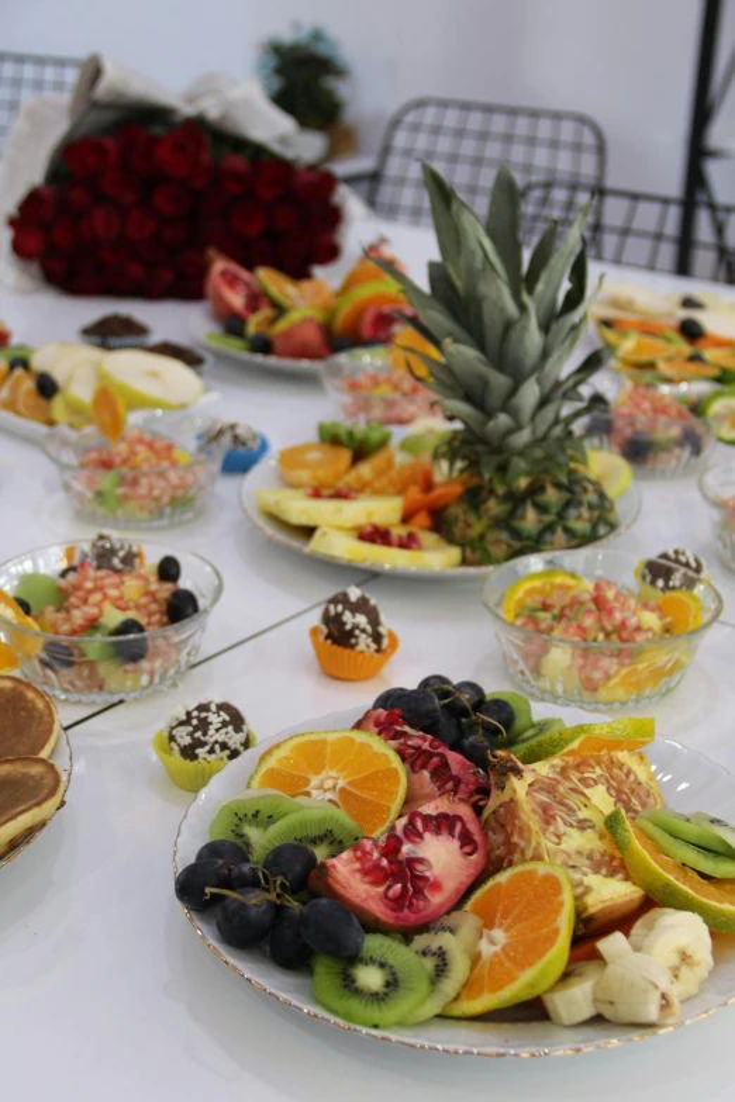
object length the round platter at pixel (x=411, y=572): 26.1 centimetres
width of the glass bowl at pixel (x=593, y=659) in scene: 11.7 centimetres
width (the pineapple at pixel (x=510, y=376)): 11.1 centimetres
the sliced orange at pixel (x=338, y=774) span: 7.4 centimetres
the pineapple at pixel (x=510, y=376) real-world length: 24.4 centimetres
